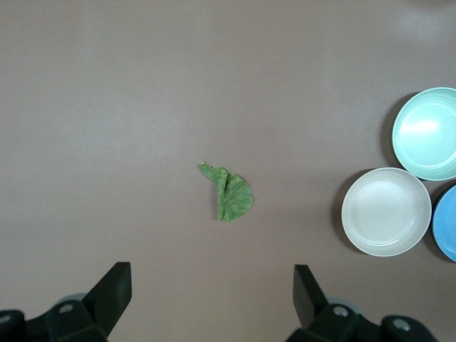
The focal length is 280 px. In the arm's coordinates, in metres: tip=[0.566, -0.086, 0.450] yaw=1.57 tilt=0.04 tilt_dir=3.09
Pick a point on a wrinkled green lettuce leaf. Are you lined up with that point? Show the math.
Wrinkled green lettuce leaf: at (235, 196)
Spot straight below the gripper: (225, 192)
Error right in the picture ≈ 0.021 m
Error up in the picture ≈ -0.009 m
Picture right, in the arm's axes = (cos(yaw), sin(yaw)) = (cos(1.57), sin(1.57)) = (0.001, 1.000)
Picture up, in the arm's axes = (-sin(yaw), cos(yaw)) = (-1.000, 0.001)
Move = error right × picture right + error up × picture up = 0.021 × (0.001, 1.000) + (-0.009) × (-1.000, 0.001) = (0.009, 0.021) m
New position = tip + move = (0.566, -0.086) + (0.009, 0.021) = (0.575, -0.065) m
Distance to move = √(0.009² + 0.021²) = 0.023 m
Lined up (within 0.02 m)? 0.023 ≥ 0.02, so no
